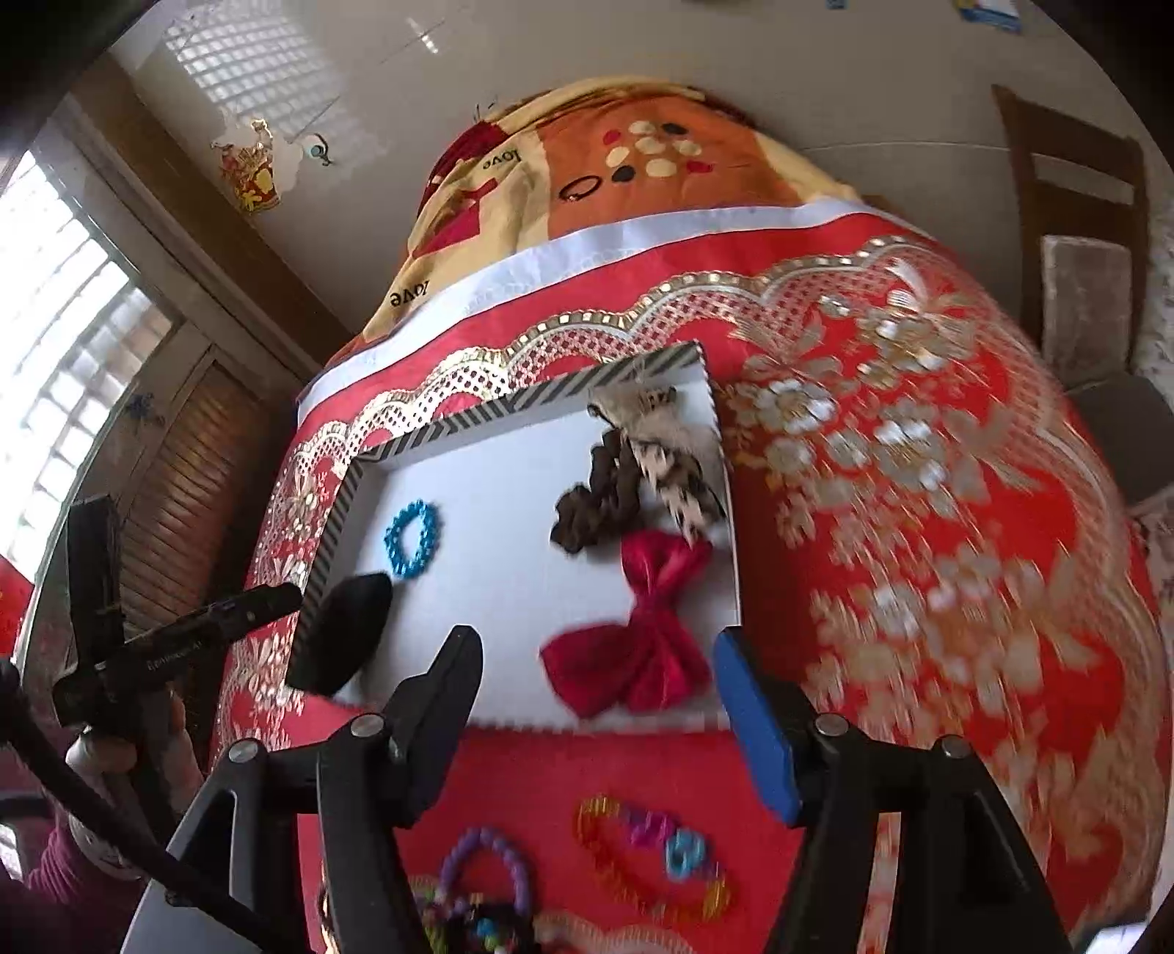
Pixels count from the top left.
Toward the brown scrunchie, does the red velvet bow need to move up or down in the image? up
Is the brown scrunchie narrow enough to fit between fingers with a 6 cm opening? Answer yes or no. Yes.
